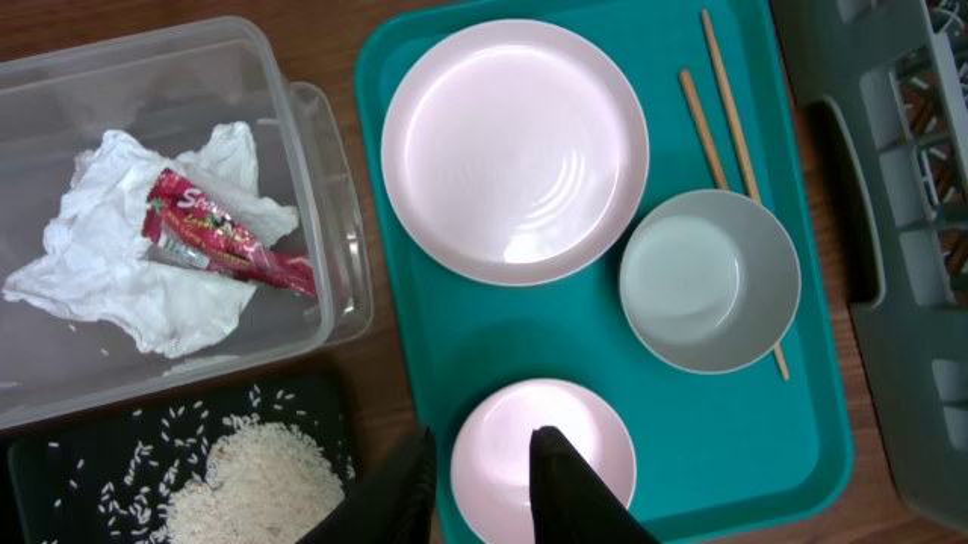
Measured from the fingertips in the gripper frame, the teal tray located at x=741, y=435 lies 0.192m right, 0.198m down and 0.204m forward.
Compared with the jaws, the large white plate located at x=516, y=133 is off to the right.
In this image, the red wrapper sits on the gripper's left.
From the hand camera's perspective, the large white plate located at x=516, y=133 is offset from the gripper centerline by 0.005m up.
